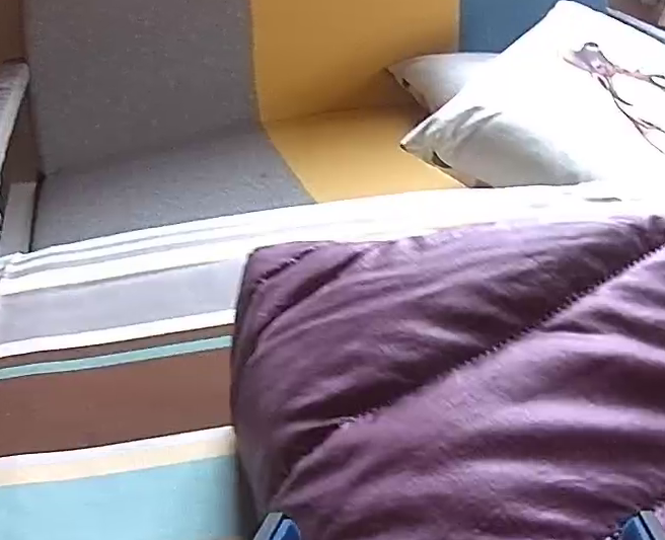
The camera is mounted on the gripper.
**Question:** What's the distance to pixel x=630, y=452 from the camera position? Report lengths in m.
**Answer:** 0.130 m.

**Question:** What's the range from the camera to pixel x=59, y=318? Report lengths in m.
**Answer:** 0.345 m.

**Question:** Is pixel x=508, y=366 nearer to the point the photo was taken from than pixel x=518, y=470?
**Answer:** No.

**Question:** How far into the scene is pixel x=541, y=475, counting from the camera? Report lengths in m.
**Answer:** 0.131 m.

**Question:** For the log: distance between pixel x=59, y=318 and pixel x=541, y=475? Report lengths in m.
**Answer:** 0.300 m.

**Question:** Of pixel x=246, y=67 and pixel x=626, y=202, which lies nearer to the camera?
**Answer:** Pixel x=626, y=202.

